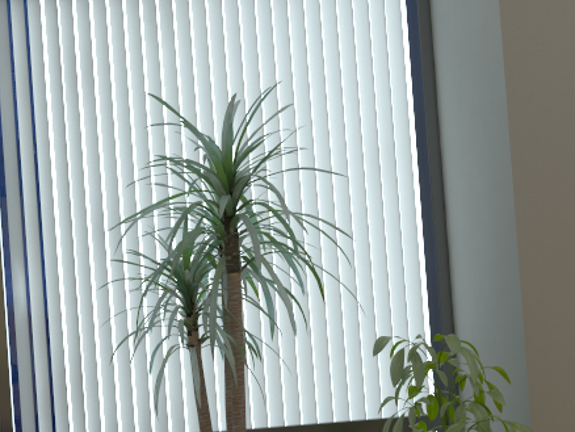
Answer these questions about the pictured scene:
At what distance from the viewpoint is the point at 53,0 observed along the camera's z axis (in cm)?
561

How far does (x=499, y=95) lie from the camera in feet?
16.7

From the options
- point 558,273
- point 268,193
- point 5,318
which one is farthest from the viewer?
point 268,193

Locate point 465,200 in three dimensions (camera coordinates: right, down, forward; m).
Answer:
(0.82, -0.07, 5.55)

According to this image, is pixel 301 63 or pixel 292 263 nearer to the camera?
pixel 292 263

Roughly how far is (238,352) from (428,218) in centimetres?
153

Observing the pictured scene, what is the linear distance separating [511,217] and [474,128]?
1.79 ft

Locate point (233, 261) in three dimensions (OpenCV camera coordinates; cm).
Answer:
(-23, 19, 478)

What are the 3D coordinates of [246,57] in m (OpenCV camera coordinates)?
(-0.21, -0.79, 5.81)

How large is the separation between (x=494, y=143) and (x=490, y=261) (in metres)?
0.53

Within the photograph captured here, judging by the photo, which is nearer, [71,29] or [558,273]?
[558,273]

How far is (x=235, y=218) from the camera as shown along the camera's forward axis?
4.71m

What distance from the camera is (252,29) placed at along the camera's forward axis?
579 centimetres

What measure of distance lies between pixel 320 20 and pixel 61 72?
131 cm

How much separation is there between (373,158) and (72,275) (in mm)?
1602

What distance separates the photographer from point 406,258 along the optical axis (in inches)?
232

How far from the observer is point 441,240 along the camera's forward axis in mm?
5806

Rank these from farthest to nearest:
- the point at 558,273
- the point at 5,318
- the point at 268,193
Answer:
1. the point at 268,193
2. the point at 5,318
3. the point at 558,273

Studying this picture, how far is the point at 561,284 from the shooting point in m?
5.01

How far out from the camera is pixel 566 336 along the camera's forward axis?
4995mm

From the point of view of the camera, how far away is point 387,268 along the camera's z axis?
5.83m

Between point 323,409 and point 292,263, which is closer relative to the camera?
point 292,263

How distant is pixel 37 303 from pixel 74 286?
0.65 ft
